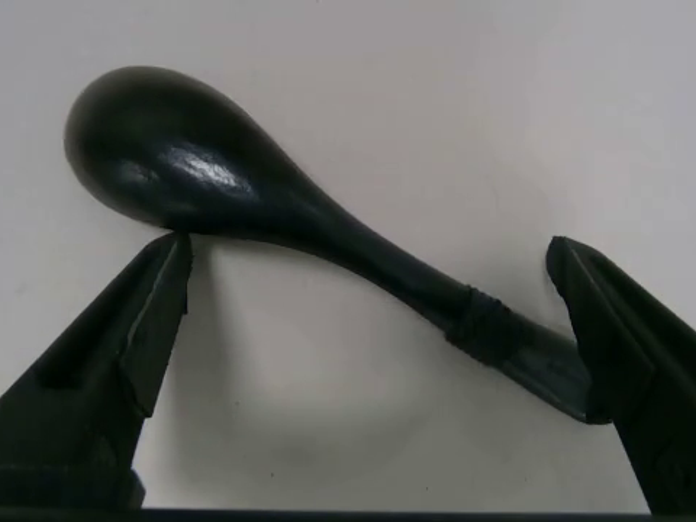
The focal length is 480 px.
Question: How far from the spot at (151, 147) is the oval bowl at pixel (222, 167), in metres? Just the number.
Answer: 0.018

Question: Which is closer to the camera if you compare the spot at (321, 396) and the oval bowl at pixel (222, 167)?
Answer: oval bowl at pixel (222, 167)

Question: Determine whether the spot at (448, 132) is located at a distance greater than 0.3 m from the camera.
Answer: no

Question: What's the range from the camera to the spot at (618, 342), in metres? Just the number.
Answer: 0.093

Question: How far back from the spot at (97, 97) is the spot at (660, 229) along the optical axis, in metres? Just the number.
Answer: 0.055

